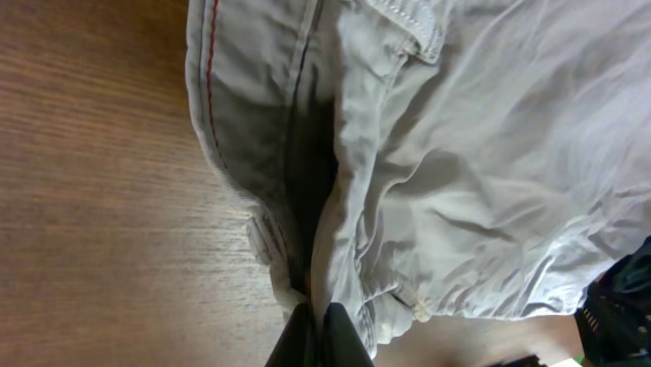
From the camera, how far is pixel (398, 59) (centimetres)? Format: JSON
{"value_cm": 15.4}
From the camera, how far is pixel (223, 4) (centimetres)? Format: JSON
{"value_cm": 11.3}
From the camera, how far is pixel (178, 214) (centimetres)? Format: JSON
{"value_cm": 14.4}
